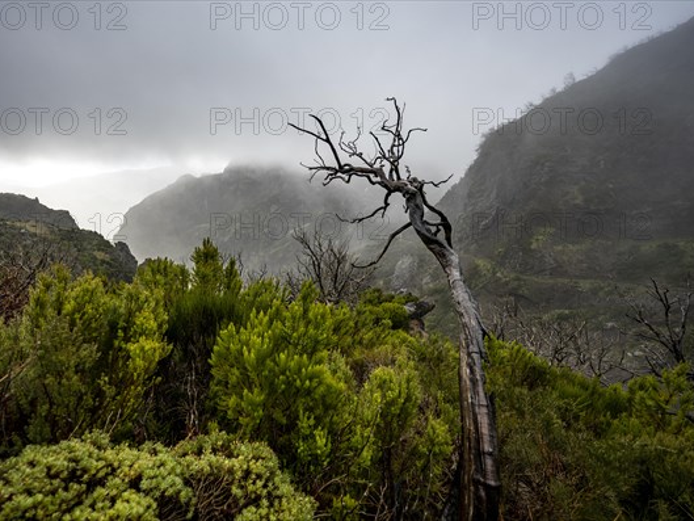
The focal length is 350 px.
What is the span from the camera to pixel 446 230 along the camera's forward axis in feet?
14.8

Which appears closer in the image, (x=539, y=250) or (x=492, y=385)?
(x=492, y=385)

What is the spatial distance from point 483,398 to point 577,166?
87287mm

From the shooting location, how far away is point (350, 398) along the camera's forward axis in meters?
2.91

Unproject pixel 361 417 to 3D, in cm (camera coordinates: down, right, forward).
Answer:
(119, 11, 266)

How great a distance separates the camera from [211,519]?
1.67 m

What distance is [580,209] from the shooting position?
65467 millimetres

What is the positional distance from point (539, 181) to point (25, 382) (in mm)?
84505

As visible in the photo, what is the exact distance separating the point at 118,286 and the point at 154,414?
223cm

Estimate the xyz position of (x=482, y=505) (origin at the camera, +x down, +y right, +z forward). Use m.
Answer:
(1.59, 0.87, 2.31)

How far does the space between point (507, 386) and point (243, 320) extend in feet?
9.18

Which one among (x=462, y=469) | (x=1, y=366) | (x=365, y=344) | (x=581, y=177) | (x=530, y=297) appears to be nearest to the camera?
(x=1, y=366)

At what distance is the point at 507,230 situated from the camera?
69998 mm

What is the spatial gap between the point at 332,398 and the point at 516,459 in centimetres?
165

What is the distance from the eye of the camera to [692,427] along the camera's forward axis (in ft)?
11.0

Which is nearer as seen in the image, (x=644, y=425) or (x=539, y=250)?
(x=644, y=425)

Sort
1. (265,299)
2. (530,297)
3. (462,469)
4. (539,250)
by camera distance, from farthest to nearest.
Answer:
1. (539,250)
2. (530,297)
3. (265,299)
4. (462,469)

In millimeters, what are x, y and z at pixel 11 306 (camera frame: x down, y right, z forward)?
(492, -3593, 3682)

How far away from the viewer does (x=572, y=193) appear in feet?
226

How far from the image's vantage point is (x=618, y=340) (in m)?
36.2

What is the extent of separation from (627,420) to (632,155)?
91733 millimetres

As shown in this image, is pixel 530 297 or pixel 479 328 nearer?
pixel 479 328

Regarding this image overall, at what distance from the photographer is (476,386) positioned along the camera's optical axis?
2.89m
